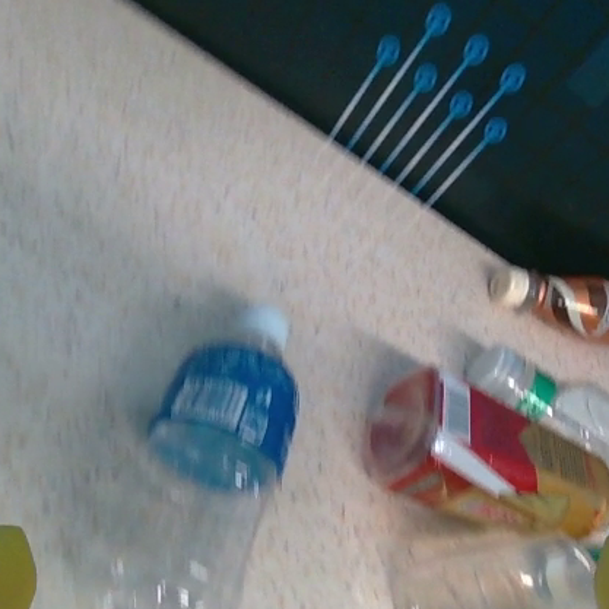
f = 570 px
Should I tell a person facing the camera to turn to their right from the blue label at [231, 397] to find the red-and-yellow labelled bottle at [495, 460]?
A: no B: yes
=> A
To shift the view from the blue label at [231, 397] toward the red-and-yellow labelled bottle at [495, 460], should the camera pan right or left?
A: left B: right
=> B
